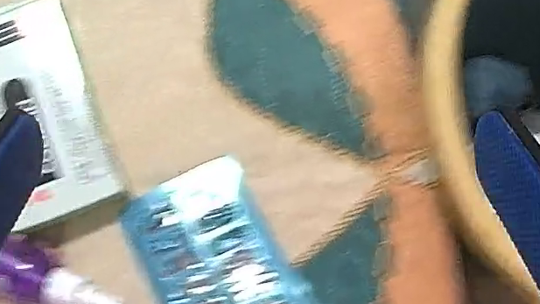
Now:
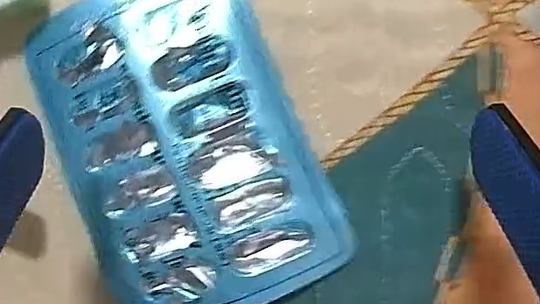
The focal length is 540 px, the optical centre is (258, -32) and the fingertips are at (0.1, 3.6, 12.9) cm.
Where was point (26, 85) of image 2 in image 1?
[121, 237]
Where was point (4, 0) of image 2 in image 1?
[109, 192]
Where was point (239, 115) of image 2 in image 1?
[245, 242]
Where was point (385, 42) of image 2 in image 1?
[322, 197]
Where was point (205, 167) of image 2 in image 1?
[228, 272]
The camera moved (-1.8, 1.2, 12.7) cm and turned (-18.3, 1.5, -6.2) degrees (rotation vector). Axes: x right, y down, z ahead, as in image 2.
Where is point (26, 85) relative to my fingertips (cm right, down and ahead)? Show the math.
In image 1: (121, 237)
Lens distortion: too large to triangulate
Depth by eye ≈ 14.7 cm
Right of the camera ≈ -6.9 cm
Down from the camera ≈ 3.5 cm
From the fingertips = (right, down, depth) − fingertips = (-6.9, 3.5, 14.7) − (0.1, 3.6, 12.9) = (-7.0, -0.1, 1.8) cm
Would closing now pinch that exact spot? no
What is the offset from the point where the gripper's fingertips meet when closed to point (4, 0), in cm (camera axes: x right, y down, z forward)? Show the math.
In image 1: (109, 192)
Lens distortion: large, but it has little effect on this depth
Without the rotation = (109, 192) rotated by (18.3, -1.5, 6.2) degrees = (92, -7)
Parallax in x = 92 − 4 = 88 px
Pixels from centre = 92 − 258 = -166 px
Depth = (focal length × move right − pixels from centre × move ahead) ÷ parallax = (540 × (-1.8) − (-166) × 12.7) ÷ 88 = (-972 − (-2108.2)) ÷ 88 = 1136.2 ÷ 88 = 12.9 cm
Right of the camera ≈ -6.5 cm
Down from the camera ≈ 0.8 cm
From the fingertips = (right, down, depth) − fingertips = (-6.5, 0.8, 12.9) − (0.1, 3.6, 12.9) = (-6.6, -2.8, 0.0) cm
Would closing now pinch that exact spot? no
